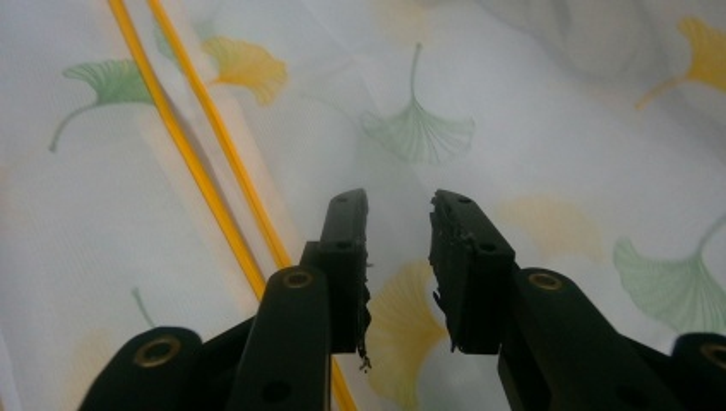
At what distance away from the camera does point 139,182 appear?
0.161 meters

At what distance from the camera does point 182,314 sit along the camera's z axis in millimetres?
146

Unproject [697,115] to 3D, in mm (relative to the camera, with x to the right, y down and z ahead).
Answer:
(182, -49, 200)

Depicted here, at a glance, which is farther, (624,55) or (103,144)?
(624,55)

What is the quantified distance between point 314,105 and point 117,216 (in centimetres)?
10.0

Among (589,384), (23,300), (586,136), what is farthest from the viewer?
(586,136)

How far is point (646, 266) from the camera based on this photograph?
0.553 ft

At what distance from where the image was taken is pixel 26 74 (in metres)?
0.174

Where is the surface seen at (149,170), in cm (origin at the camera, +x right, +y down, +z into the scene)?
(-9.4, -1.5, 16.3)

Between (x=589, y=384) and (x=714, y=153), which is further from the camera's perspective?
(x=714, y=153)

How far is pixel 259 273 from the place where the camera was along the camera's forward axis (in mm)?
152

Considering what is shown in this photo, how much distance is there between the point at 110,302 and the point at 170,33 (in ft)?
0.438

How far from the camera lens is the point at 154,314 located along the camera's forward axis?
14.5 cm

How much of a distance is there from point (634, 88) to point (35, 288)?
0.984 ft

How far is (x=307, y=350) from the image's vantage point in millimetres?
55

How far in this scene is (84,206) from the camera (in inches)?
6.13

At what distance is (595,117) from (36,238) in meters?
0.266

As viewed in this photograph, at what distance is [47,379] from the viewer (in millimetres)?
134

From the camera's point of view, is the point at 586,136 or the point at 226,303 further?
the point at 586,136

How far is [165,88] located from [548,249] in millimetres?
195

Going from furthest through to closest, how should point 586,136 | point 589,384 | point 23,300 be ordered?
1. point 586,136
2. point 23,300
3. point 589,384

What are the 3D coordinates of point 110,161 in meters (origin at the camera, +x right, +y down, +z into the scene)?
(-0.111, -0.019, 0.163)

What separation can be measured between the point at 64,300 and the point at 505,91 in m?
0.221
